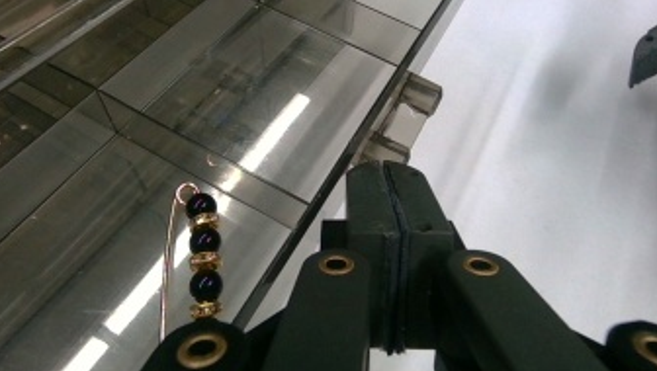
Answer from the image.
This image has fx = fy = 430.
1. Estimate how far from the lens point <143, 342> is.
166 mm
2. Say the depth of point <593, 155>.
223 mm
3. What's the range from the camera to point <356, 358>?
54 mm
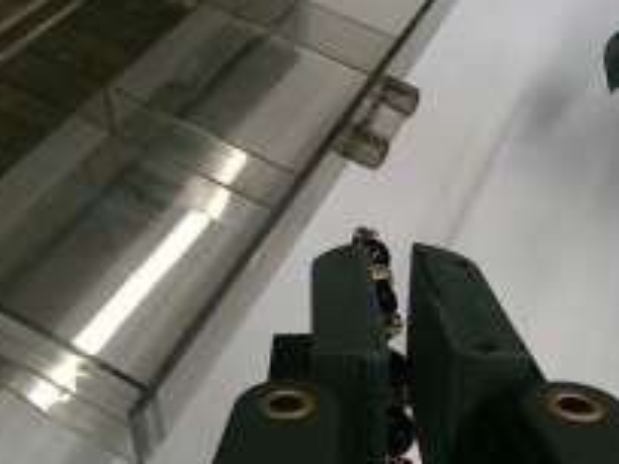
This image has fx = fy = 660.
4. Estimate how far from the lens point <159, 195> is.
265 mm
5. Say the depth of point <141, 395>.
124 mm
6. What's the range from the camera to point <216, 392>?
227 mm
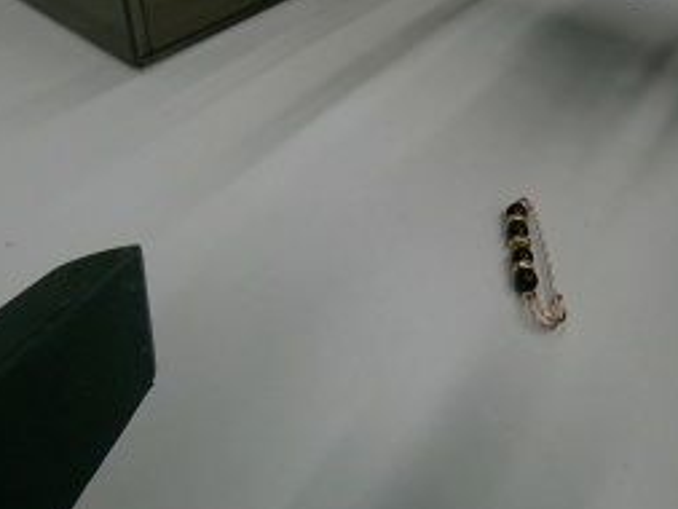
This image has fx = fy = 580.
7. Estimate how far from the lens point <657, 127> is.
255 mm
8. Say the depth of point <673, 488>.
154 mm
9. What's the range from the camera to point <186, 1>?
244 mm
